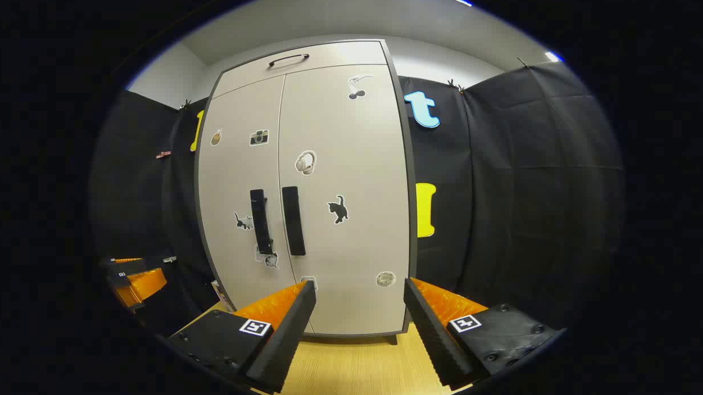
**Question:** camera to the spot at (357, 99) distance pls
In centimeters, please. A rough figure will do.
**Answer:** The spot at (357, 99) sits about 32 centimeters away.

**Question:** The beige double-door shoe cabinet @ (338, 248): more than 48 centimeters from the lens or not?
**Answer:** No

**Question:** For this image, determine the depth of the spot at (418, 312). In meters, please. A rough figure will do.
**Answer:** The spot at (418, 312) sits about 0.09 meters away.

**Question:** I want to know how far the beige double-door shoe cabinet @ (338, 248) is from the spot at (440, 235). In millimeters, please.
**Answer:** ~720 millimeters

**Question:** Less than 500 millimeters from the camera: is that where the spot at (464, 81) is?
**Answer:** No

